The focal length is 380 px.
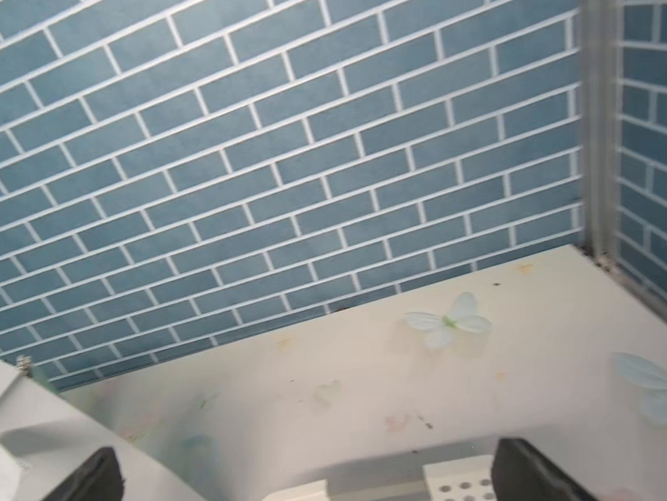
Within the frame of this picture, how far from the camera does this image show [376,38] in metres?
0.480

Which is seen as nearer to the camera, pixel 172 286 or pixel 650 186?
pixel 650 186

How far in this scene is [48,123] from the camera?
1.701 ft

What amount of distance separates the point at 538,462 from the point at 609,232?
610 millimetres

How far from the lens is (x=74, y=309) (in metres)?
0.670

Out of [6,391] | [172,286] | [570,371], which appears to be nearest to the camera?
[6,391]

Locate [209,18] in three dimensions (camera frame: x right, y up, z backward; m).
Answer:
(-0.160, 0.276, -0.469)

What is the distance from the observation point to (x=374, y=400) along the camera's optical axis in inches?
19.34

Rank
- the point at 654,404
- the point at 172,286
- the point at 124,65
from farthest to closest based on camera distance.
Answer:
the point at 172,286
the point at 124,65
the point at 654,404

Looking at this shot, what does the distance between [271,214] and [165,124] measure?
196 mm

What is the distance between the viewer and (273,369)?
1.919 ft

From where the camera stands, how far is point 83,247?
0.615m

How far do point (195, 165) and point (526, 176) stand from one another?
1.556 feet

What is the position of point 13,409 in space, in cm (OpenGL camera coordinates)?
(-24.3, -11.2, -27.3)

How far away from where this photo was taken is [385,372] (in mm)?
522

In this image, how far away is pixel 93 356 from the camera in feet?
2.364

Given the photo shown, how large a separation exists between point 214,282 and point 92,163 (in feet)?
0.851

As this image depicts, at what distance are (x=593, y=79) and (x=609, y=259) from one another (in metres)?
0.248

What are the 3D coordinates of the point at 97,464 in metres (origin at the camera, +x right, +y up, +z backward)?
(-0.052, -0.044, -0.081)

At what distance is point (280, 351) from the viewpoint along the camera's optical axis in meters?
0.617

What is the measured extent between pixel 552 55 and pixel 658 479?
0.422 metres

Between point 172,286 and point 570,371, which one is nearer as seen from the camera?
point 570,371

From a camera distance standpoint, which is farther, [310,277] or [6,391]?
[310,277]
